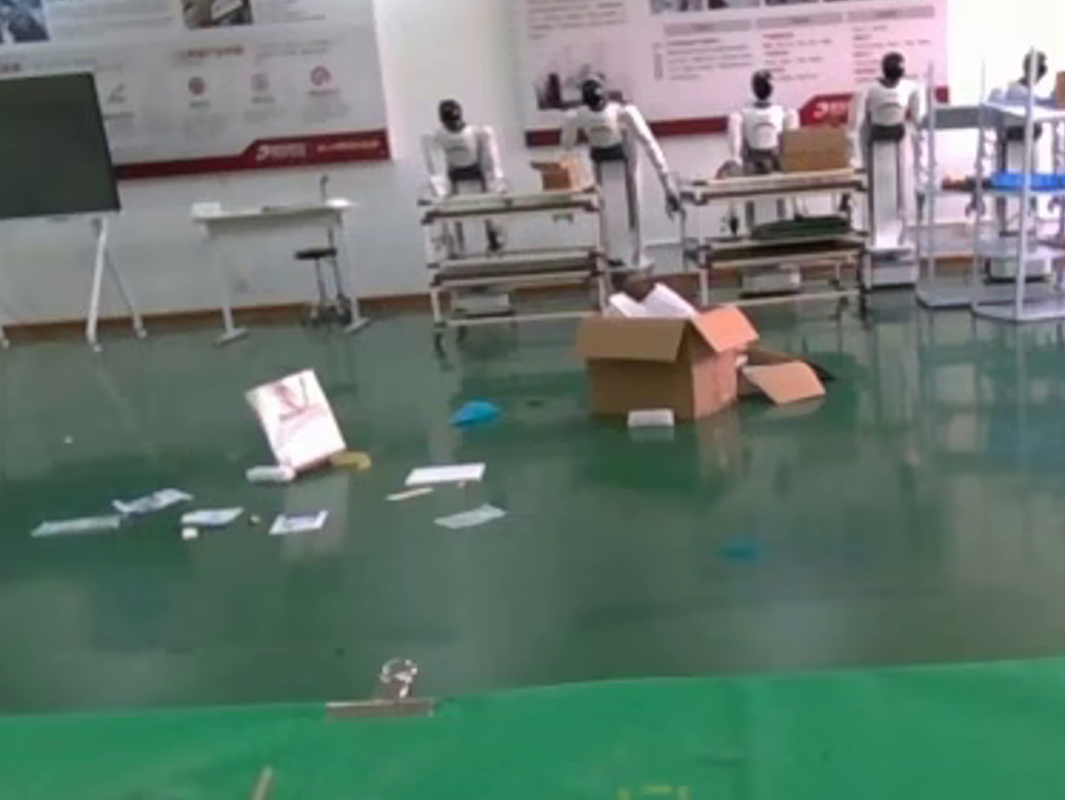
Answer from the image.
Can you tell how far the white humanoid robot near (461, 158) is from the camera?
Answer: In this image, the depth of the white humanoid robot near (461, 158) is roughly 696.6cm.
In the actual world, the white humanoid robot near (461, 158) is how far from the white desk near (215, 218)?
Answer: The straight-line distance between the white humanoid robot near (461, 158) and the white desk near (215, 218) is 156.9cm.
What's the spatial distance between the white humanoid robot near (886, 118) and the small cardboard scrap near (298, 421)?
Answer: A string stretched from the white humanoid robot near (886, 118) to the small cardboard scrap near (298, 421) would measure 447.6cm.
